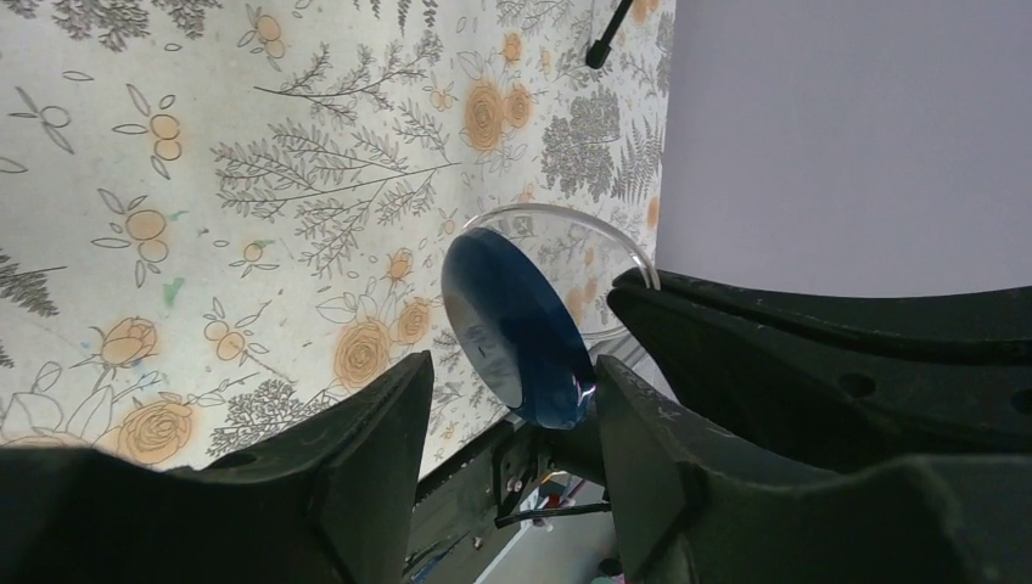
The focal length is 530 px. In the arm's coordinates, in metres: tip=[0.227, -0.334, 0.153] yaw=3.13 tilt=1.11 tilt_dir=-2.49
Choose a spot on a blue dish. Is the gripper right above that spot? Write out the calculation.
Blue dish: pixel (514, 327)
Spot straight below the gripper: (230, 288)
Offset right in the picture ≈ 0.008 m
Offset up in the picture ≈ 0.007 m (measured parallel to the ground, though from here the point appears below the landing spot)
Picture right, in the arm's axes = (cos(yaw), sin(yaw)) = (cos(3.13), sin(3.13)) = (-1.000, 0.012)
Picture up, in the arm's axes = (-sin(yaw), cos(yaw)) = (-0.012, -1.000)
Move = offset right · picture right + offset up · picture up = 0.008 · (-1.000, 0.012) + 0.007 · (-0.012, -1.000) = (-0.008, -0.007) m
New position = tip + move = (0.227, -0.334) + (-0.008, -0.007) = (0.219, -0.341) m
Distance to move = √((-0.008)² + (-0.007)²) = 0.011 m
Lined up (within 0.02 m)? 0.011 < 0.02, so yes
